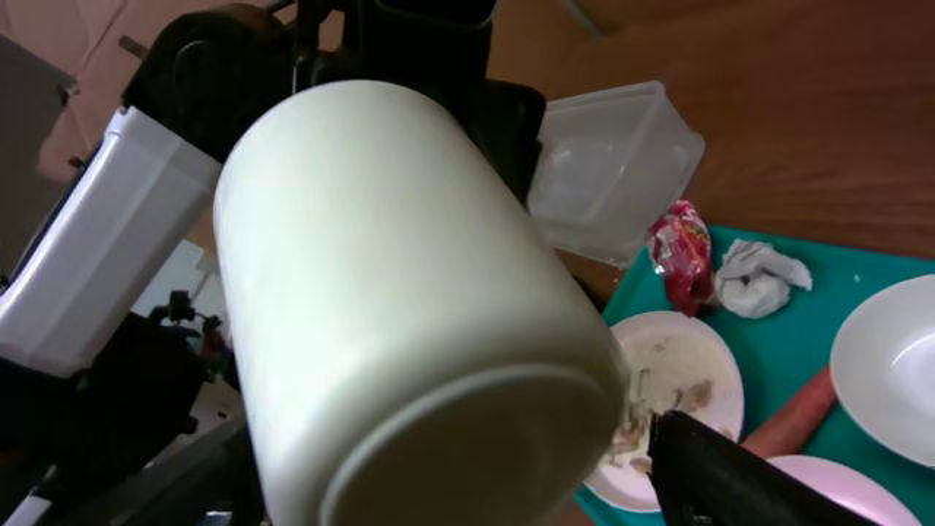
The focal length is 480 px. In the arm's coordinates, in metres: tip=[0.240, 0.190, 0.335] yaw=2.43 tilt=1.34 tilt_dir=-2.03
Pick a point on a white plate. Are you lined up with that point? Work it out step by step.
White plate: pixel (884, 341)
Spot straight below the gripper: (462, 435)
Error right in the image ≈ 0.069 m
Error up in the image ≈ 0.141 m
Image right, in the arm's axes = (cos(yaw), sin(yaw)) = (cos(2.43), sin(2.43)) = (-0.757, 0.653)
Image up, in the arm's axes = (-sin(yaw), cos(yaw)) = (-0.653, -0.757)
Move = error right × image right + error up × image up = 0.069 × (-0.757, 0.653) + 0.141 × (-0.653, -0.757) = (-0.144, -0.062) m
Goal = tip + move = (0.240, 0.190) + (-0.144, -0.062) = (0.096, 0.128) m
Length of the move = √((-0.144)² + (-0.062)²) = 0.157 m
Lined up (within 0.02 m)? 0.157 ≥ 0.02, so no
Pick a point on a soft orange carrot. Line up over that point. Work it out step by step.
Soft orange carrot: pixel (780, 437)
Spot straight below the gripper: (462, 435)
Error right in the image ≈ -0.017 m (measured in the arm's xy plane; from this camera angle, the point appears right of the landing spot)
Error up in the image ≈ 0.111 m
Image right, in the arm's axes = (cos(yaw), sin(yaw)) = (cos(2.43), sin(2.43)) = (-0.757, 0.653)
Image up, in the arm's axes = (-sin(yaw), cos(yaw)) = (-0.653, -0.757)
Move = error right × image right + error up × image up = -0.017 × (-0.757, 0.653) + 0.111 × (-0.653, -0.757) = (-0.060, -0.095) m
Goal = tip + move = (0.240, 0.190) + (-0.060, -0.095) = (0.180, 0.095) m
Length of the move = √((-0.060)² + (-0.095)²) = 0.112 m
Lined up to begin with (within 0.02 m)? 0.112 ≥ 0.02, so no
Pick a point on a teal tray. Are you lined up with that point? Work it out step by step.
Teal tray: pixel (780, 344)
Spot straight below the gripper: (462, 435)
Error right in the image ≈ 0.010 m
Error up in the image ≈ 0.189 m
Image right, in the arm's axes = (cos(yaw), sin(yaw)) = (cos(2.43), sin(2.43)) = (-0.757, 0.653)
Image up, in the arm's axes = (-sin(yaw), cos(yaw)) = (-0.653, -0.757)
Move = error right × image right + error up × image up = 0.010 × (-0.757, 0.653) + 0.189 × (-0.653, -0.757) = (-0.131, -0.137) m
Goal = tip + move = (0.240, 0.190) + (-0.131, -0.137) = (0.109, 0.053) m
Length of the move = √((-0.131)² + (-0.137)²) = 0.190 m
Lined up (within 0.02 m)? 0.190 ≥ 0.02, so no
